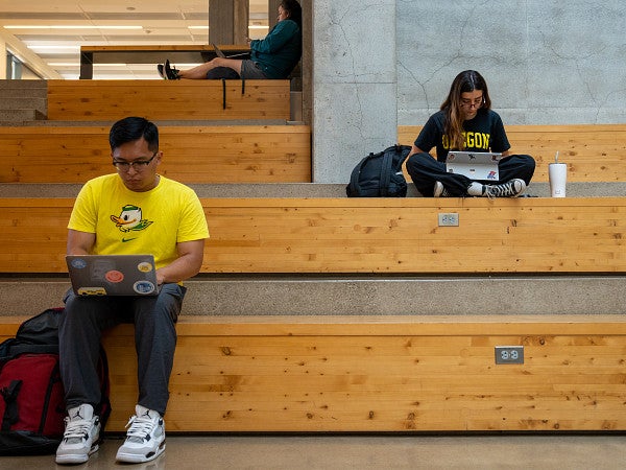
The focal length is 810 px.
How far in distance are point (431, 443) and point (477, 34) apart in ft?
12.3

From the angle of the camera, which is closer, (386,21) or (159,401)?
(159,401)

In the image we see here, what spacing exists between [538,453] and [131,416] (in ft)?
4.10

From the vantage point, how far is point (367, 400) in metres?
2.69

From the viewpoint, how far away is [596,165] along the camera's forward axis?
456cm

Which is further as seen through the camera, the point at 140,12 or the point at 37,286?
the point at 140,12

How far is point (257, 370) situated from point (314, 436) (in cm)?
29

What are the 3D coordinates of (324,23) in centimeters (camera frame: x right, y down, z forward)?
(6, -110, 424)

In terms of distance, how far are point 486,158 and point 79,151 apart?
205cm

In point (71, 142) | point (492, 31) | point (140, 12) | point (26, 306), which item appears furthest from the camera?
point (140, 12)

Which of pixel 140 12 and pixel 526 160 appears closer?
pixel 526 160

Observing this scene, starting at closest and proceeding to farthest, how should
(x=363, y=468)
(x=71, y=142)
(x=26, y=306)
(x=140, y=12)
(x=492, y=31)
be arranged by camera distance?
(x=363, y=468) < (x=26, y=306) < (x=71, y=142) < (x=492, y=31) < (x=140, y=12)

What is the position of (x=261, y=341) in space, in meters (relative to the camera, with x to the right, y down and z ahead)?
(-0.17, 0.35, 2.69)

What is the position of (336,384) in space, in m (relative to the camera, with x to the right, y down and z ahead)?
(0.08, 0.50, 2.70)

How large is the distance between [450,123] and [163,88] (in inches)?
84.4

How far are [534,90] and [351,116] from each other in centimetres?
196

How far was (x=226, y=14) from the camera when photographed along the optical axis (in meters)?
9.16

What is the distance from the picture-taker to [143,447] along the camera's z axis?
7.59 feet

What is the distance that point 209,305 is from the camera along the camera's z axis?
10.1 ft

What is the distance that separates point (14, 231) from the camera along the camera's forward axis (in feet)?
10.8

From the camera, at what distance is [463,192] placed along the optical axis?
3453mm

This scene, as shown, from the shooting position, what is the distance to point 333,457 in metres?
2.41

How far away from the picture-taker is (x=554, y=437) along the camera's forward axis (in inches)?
105
